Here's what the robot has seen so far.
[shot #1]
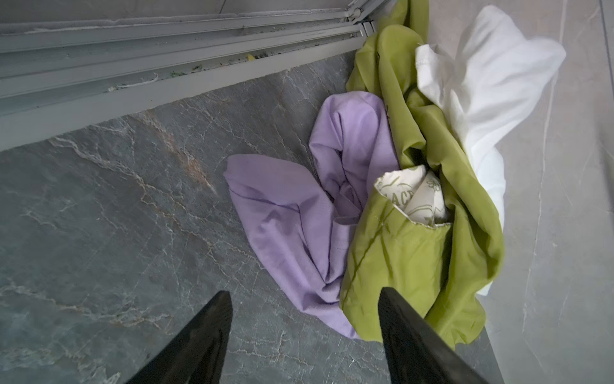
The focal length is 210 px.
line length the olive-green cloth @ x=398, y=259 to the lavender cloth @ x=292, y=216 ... 8.7 centimetres
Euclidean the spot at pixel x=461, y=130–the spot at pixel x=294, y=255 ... 18.3 centimetres
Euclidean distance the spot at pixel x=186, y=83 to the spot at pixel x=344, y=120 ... 14.1 centimetres
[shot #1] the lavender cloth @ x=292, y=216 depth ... 18.2 centimetres
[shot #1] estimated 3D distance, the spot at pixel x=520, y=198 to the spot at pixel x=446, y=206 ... 31.9 centimetres
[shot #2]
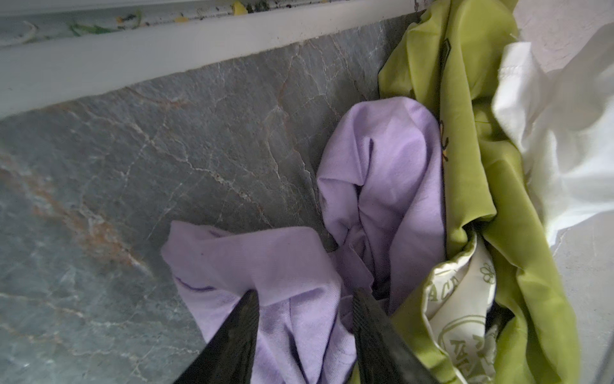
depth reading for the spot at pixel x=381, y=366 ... 7.4 centimetres
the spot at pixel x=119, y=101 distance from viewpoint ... 8.4 centimetres
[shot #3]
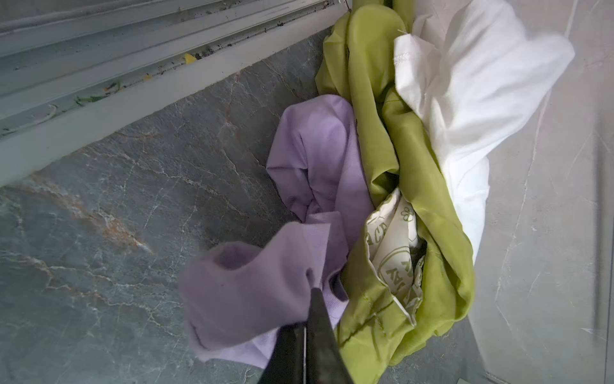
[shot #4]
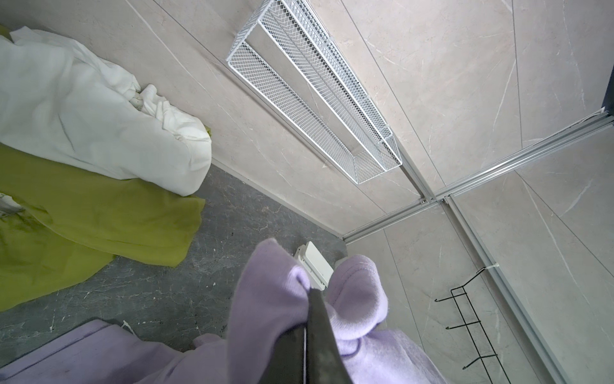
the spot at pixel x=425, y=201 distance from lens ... 87.4 centimetres
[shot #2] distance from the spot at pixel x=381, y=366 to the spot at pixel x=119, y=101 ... 13.4 centimetres
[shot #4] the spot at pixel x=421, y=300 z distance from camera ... 77.2 centimetres
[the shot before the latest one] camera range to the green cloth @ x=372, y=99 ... 17.7 centimetres
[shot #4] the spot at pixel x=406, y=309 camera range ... 79.0 centimetres
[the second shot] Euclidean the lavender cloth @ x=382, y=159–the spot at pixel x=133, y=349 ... 15.8 centimetres
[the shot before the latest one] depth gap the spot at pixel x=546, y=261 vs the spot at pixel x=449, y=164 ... 23.6 centimetres
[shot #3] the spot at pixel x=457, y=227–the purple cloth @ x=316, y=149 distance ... 12.1 centimetres
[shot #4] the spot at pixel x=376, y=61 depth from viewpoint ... 48.5 centimetres
